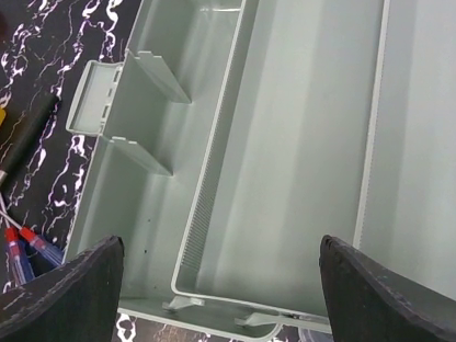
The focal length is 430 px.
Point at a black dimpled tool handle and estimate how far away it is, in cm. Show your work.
Pixel: (34, 122)
Endpoints: (6, 173), (49, 95)
Size in pixels = sqrt((49 - 6)^2 + (173 - 95)^2) = 89 px
True size: about 12.4 cm
Distance = focal length * true size / size in pixels = 430 * 12.4 / 89 = 59.9 cm
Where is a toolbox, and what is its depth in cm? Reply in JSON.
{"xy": [281, 111], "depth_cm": 38.2}
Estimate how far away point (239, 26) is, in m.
0.375
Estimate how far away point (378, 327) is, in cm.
9.2
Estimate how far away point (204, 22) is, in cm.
58.4
